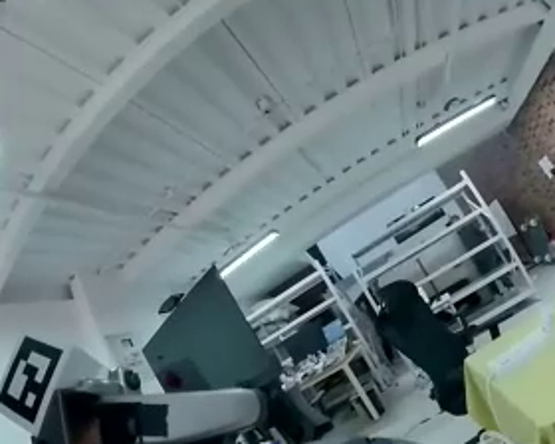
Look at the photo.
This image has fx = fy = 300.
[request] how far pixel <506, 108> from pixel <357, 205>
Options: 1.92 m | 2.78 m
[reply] 2.78 m
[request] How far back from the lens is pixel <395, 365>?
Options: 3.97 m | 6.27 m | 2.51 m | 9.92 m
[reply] 3.97 m
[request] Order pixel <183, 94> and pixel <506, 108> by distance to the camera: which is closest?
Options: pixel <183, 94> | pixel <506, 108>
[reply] pixel <183, 94>
